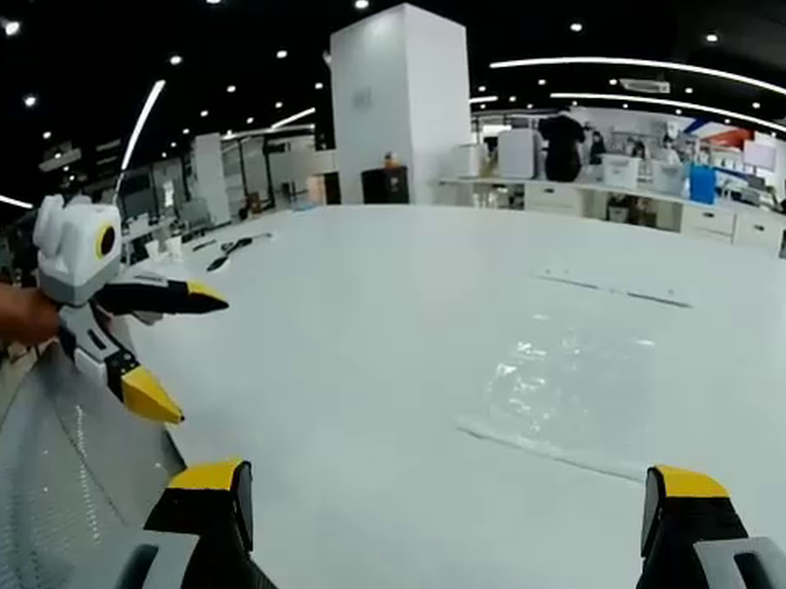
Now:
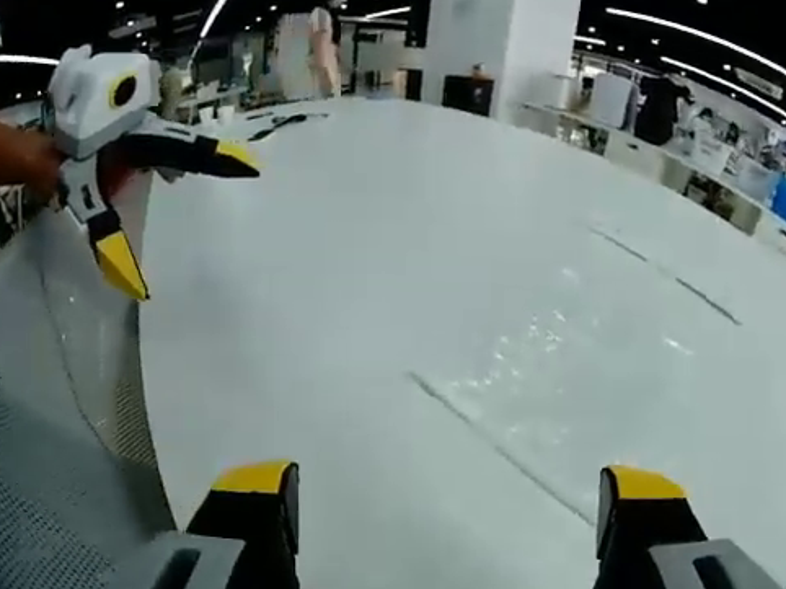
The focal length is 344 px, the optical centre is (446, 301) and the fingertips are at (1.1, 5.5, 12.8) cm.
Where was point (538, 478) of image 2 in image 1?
[586, 465]
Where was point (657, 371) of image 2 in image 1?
[640, 370]
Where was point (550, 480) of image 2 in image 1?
[594, 463]
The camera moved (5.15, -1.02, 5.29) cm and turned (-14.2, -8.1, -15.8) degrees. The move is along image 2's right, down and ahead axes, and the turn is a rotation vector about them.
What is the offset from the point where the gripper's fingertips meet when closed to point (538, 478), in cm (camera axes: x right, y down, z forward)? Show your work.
In image 1: (586, 465)
Lens distortion: too large to triangulate
Depth ≈ 18.5 cm
Right of the camera ≈ 5.7 cm
Down from the camera ≈ 10.8 cm
From the fingertips = (right, down, depth) - fingertips = (5.7, 10.8, 18.5) - (1.1, 5.5, 12.8) = (4.6, 5.3, 5.7) cm
If I closed now, would that point be between the fingertips? no
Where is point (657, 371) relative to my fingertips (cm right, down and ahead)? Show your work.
In image 1: (640, 370)
Lens distortion: too large to triangulate
Depth ≈ 26.5 cm
Right of the camera ≈ 19.2 cm
Down from the camera ≈ 6.3 cm
From the fingertips = (right, down, depth) - fingertips = (19.2, 6.3, 26.5) - (1.1, 5.5, 12.8) = (18.1, 0.8, 13.7) cm
If I closed now, would that point be between the fingertips? no
